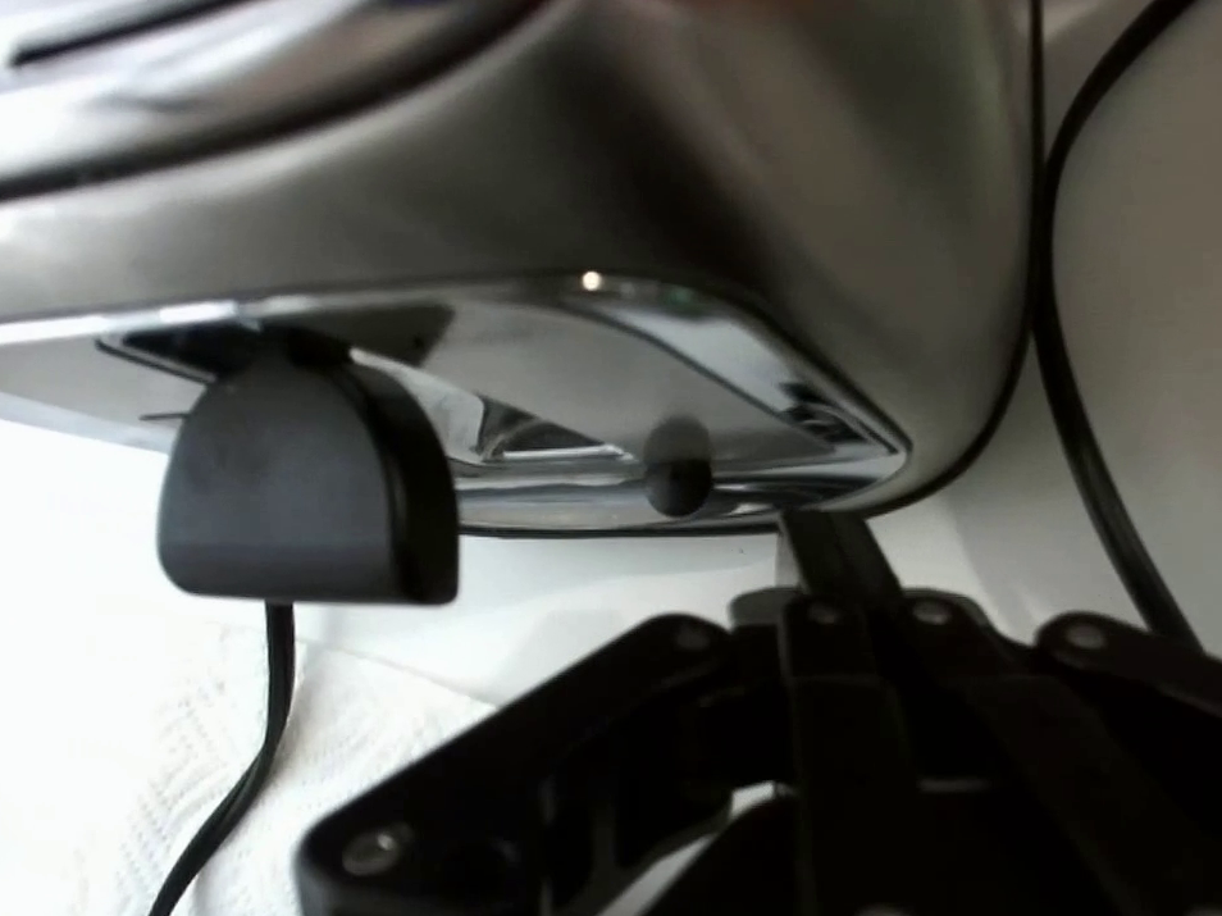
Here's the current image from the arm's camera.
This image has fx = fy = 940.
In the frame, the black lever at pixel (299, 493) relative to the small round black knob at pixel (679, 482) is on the left.
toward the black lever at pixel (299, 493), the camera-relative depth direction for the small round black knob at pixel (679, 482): closer
